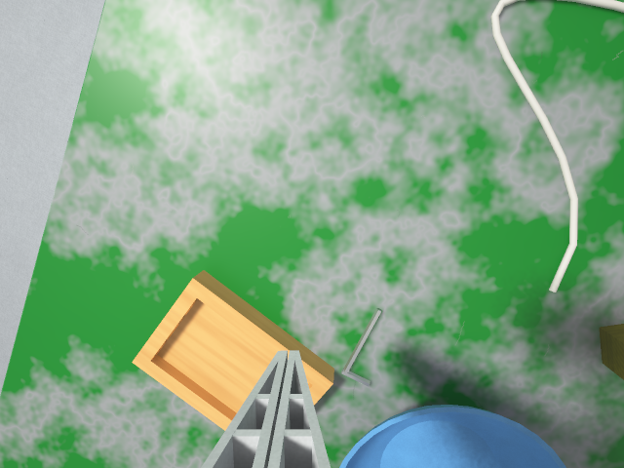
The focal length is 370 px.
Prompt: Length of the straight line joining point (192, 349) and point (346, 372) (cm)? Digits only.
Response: 9.7

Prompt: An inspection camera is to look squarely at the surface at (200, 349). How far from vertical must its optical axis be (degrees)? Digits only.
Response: 0

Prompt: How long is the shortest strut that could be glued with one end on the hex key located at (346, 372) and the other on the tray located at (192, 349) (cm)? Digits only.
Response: 0.5

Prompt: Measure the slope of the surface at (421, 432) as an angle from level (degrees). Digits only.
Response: 0

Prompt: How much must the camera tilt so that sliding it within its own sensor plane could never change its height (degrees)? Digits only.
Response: 12

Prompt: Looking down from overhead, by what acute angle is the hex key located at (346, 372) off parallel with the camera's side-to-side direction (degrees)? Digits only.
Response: 65

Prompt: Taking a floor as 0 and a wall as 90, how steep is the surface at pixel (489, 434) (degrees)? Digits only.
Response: 36

